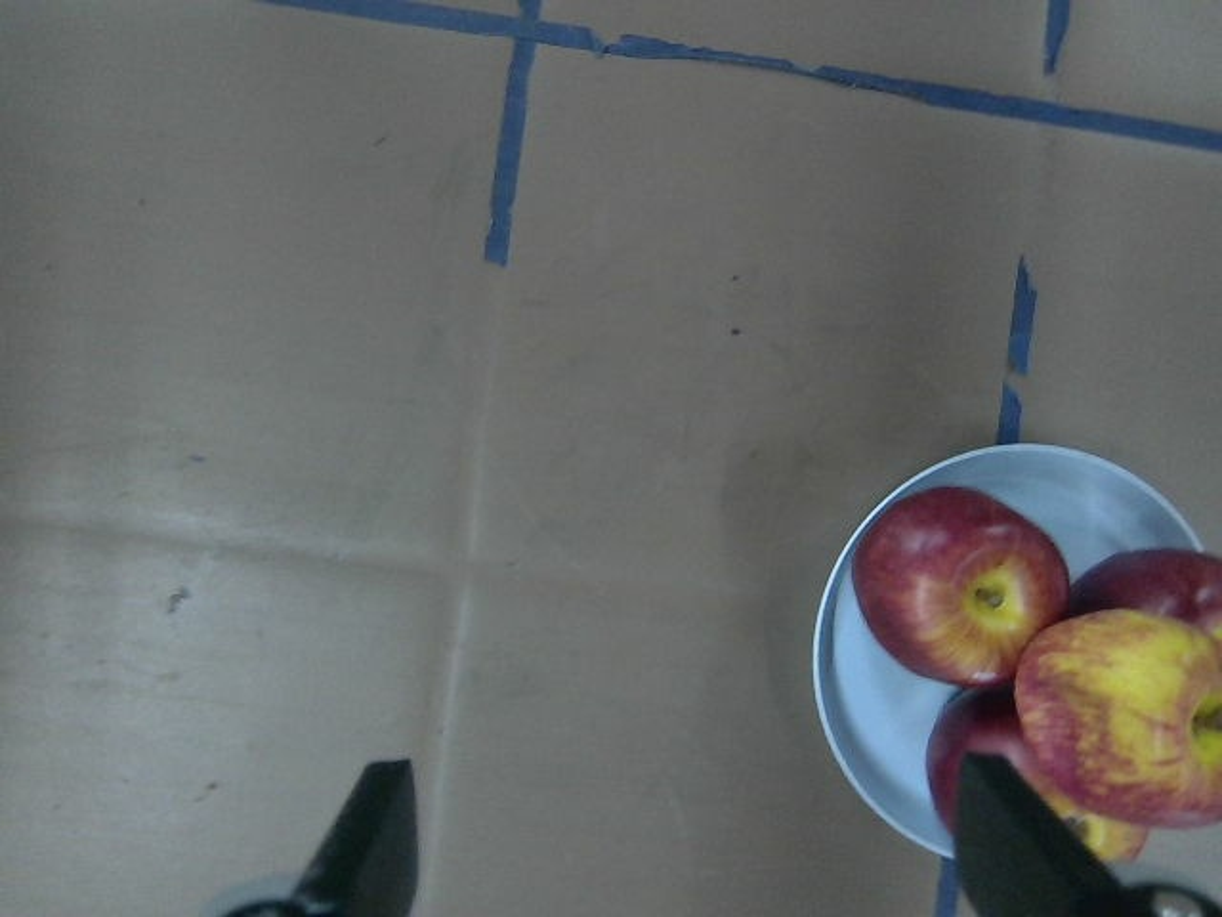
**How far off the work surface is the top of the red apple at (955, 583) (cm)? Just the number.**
7.2

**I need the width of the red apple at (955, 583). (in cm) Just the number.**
6.8

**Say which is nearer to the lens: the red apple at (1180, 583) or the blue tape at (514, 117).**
red apple

